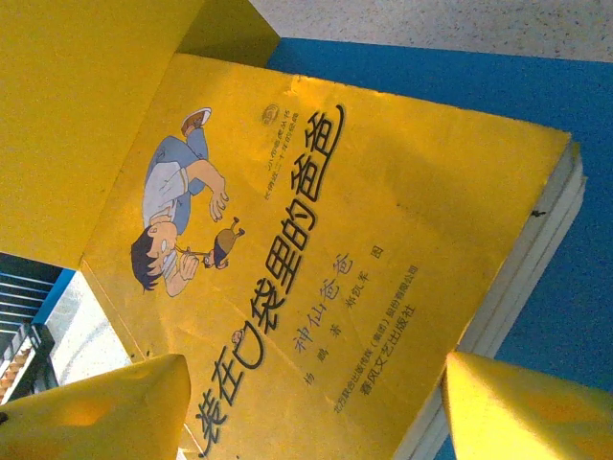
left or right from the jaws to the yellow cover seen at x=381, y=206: Right.
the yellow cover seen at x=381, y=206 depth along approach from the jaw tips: 0.036 m.
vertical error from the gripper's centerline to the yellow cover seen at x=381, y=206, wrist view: 0.030 m up.
